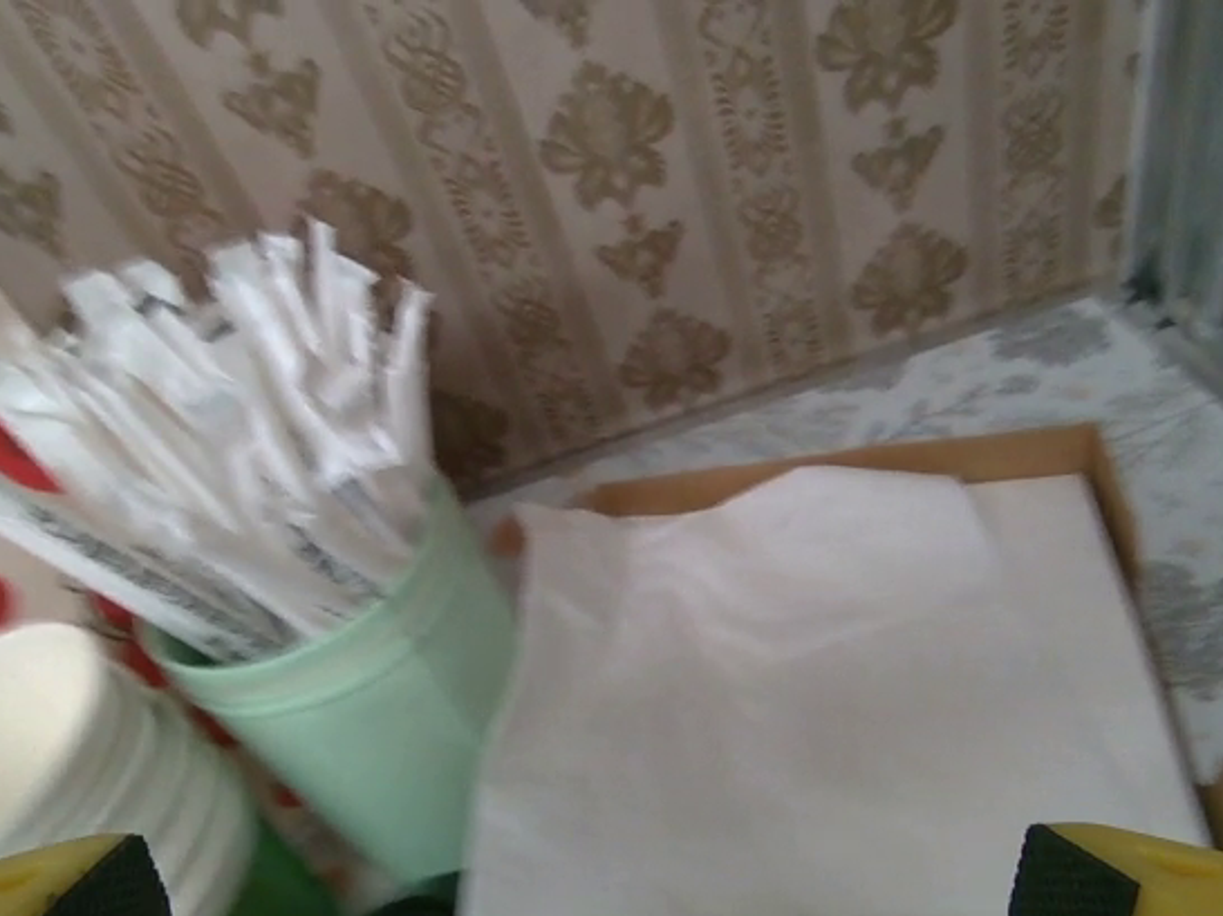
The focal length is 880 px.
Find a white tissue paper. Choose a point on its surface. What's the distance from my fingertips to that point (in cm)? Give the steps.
Where the fingertips would meet: pixel (591, 870), depth ≈ 9.3 cm
White tissue paper: pixel (800, 706), depth ≈ 31.4 cm
Forward = object depth - fingertip depth = 31.4 - 9.3 = 22.1 cm
Right of the fingertips ≈ 7.8 cm
Down from the fingertips ≈ 2.5 cm
Distance = sqrt(forward^2 + right^2 + down^2) = sqrt(22.1^2 + 7.8^2 + 2.5^2) = 23.6 cm
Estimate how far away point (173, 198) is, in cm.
43.3
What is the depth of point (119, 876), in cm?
8.6
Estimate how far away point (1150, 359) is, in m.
0.436
